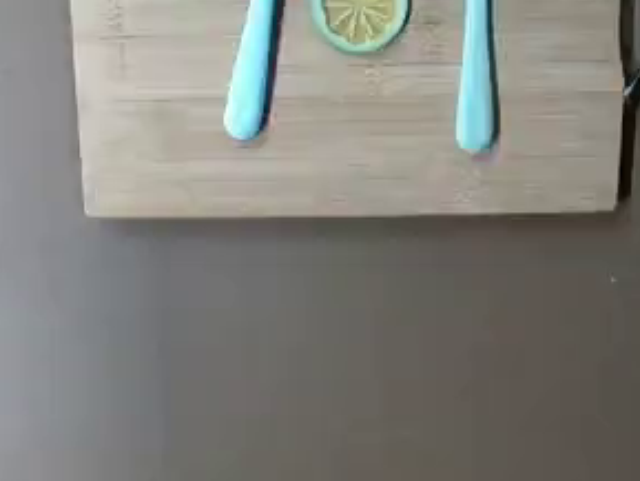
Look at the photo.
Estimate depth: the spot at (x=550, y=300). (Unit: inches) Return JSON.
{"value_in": 21.7}

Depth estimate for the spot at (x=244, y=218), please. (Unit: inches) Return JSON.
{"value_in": 21.5}

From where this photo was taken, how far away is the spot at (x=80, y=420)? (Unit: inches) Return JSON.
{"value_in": 22.5}

